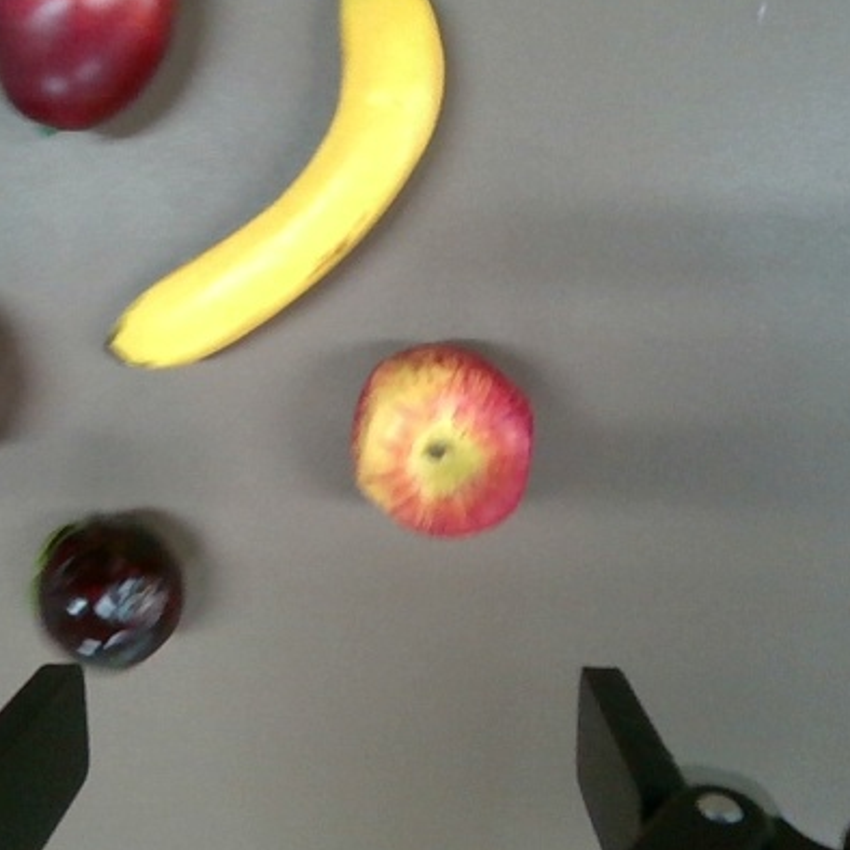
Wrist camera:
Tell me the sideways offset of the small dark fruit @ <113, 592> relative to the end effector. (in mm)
left by 96 millimetres
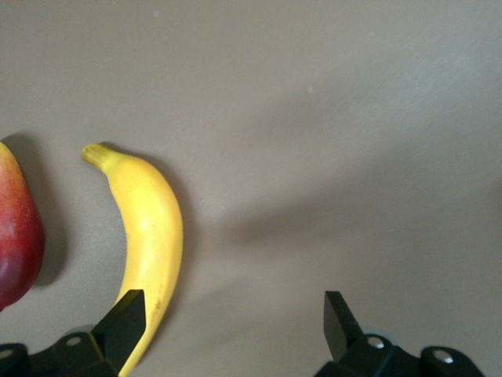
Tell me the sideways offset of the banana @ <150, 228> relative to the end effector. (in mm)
left by 59 millimetres
